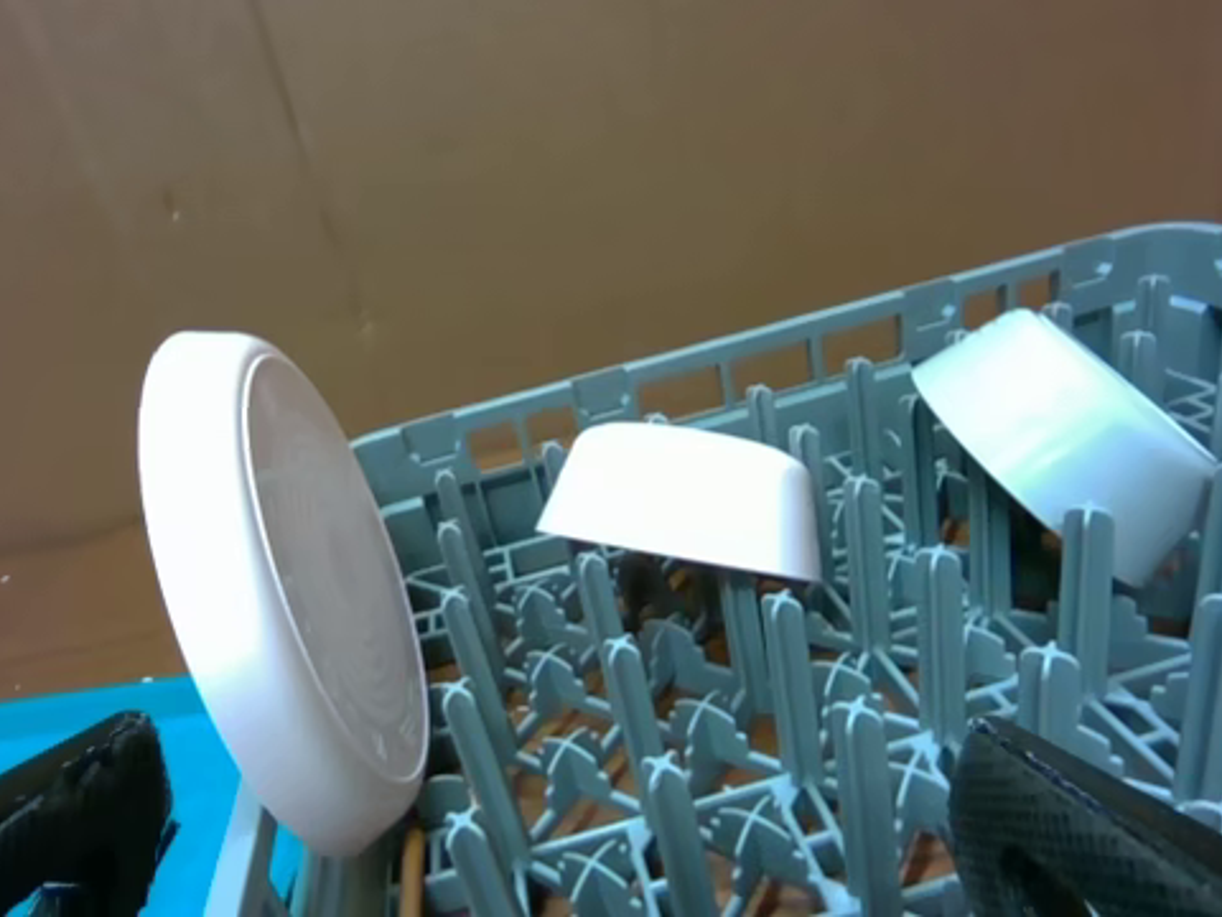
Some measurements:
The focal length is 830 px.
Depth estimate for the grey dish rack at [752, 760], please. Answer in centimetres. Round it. Around 30 cm.
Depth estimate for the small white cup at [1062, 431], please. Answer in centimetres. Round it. Around 28 cm.
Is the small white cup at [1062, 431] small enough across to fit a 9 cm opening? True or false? True.
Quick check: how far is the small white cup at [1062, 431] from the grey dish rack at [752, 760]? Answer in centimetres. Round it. Best guess: 16 cm.
